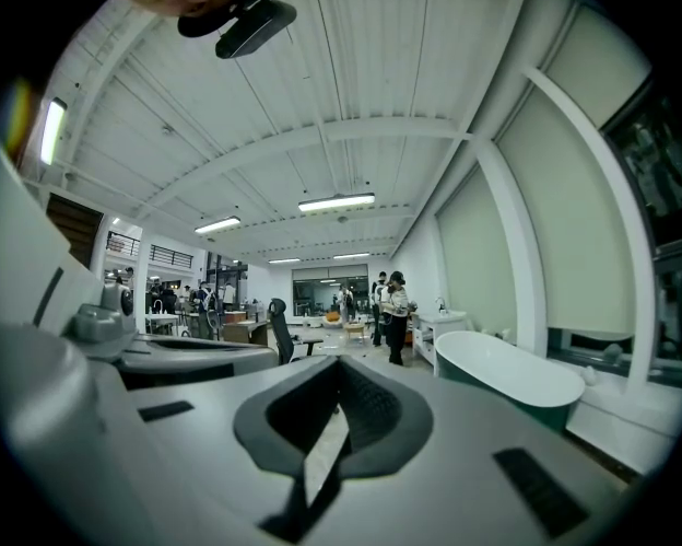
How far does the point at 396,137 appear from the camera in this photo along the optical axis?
155.0 centimetres

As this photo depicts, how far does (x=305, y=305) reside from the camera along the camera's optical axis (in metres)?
4.50

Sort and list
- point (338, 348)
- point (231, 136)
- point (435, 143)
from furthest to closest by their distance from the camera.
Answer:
1. point (338, 348)
2. point (435, 143)
3. point (231, 136)

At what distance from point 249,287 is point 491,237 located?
507.2 centimetres

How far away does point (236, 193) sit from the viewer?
2.30m

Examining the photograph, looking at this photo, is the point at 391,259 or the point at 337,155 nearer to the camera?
the point at 337,155

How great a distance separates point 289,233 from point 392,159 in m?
2.92

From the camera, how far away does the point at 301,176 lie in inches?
84.94

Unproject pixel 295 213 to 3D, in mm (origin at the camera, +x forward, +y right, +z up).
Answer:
(3171, -920, 1198)

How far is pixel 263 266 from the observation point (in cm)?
429.6

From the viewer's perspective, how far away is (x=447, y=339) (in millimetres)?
1380

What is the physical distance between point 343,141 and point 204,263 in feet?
16.28

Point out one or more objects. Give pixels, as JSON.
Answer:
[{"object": "white tub", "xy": [503, 378]}]

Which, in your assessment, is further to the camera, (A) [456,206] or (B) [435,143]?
(A) [456,206]

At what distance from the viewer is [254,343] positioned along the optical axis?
8.645 ft

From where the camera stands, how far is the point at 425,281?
122.31 inches

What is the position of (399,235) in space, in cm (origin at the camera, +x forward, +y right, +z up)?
(429.2, 159.5, 101.4)

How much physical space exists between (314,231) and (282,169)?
2.04 metres
